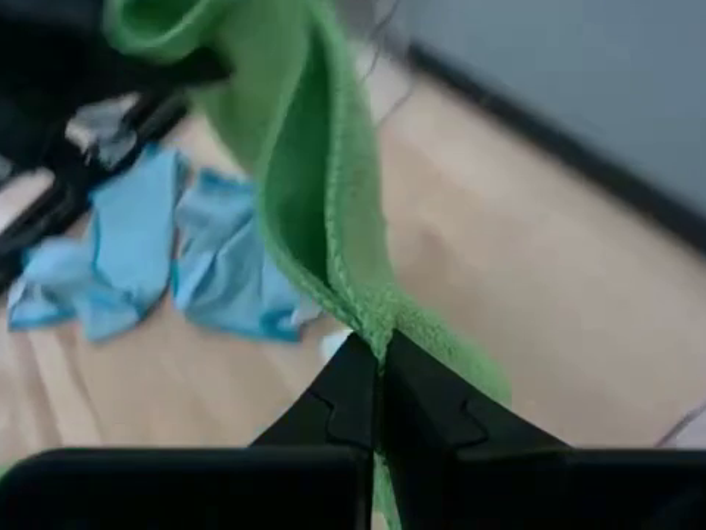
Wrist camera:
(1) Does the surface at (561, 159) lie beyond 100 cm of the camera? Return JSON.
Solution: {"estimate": false}
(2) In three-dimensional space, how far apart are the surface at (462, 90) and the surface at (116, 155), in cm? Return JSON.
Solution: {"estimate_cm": 42.1}
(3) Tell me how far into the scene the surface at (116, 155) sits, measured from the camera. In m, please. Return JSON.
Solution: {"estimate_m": 0.583}
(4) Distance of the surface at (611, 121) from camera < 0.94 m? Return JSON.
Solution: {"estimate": true}
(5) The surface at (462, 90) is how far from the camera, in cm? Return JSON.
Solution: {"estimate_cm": 47.0}
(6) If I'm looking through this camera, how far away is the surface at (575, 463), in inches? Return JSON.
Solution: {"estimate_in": 1.4}
